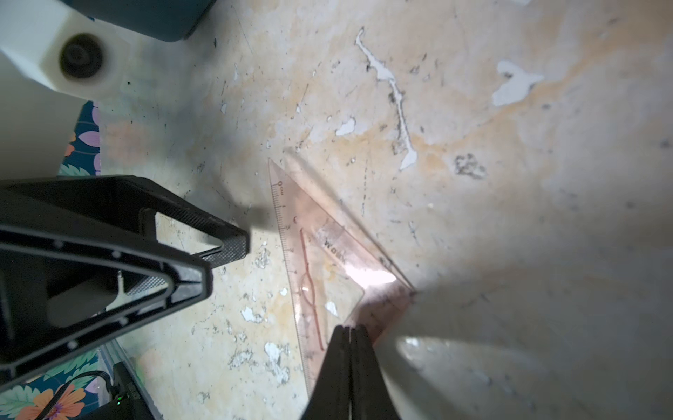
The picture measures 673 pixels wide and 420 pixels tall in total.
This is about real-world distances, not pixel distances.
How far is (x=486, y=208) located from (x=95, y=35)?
164 mm

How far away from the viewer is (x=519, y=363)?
2.71 inches

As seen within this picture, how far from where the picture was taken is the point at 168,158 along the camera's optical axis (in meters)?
0.23

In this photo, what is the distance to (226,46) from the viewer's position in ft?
0.52

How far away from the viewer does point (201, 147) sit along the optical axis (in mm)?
185

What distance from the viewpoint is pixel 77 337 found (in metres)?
0.08

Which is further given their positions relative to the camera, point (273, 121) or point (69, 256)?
point (273, 121)

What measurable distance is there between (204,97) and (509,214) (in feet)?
0.68

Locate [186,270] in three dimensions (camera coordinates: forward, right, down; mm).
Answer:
(90, -62, 24)

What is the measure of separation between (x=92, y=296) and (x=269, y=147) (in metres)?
0.11

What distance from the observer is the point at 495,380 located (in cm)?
7.2

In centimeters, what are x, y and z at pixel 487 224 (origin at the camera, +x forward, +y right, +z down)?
(7.2, 4.3, 0.6)

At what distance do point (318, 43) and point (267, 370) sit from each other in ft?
0.56

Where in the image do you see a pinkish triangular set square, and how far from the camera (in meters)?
(320,261), 0.113 meters

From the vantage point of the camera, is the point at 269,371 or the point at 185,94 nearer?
the point at 269,371

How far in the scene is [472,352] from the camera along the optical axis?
76 mm

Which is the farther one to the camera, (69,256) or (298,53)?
(298,53)

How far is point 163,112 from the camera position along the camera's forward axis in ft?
0.76
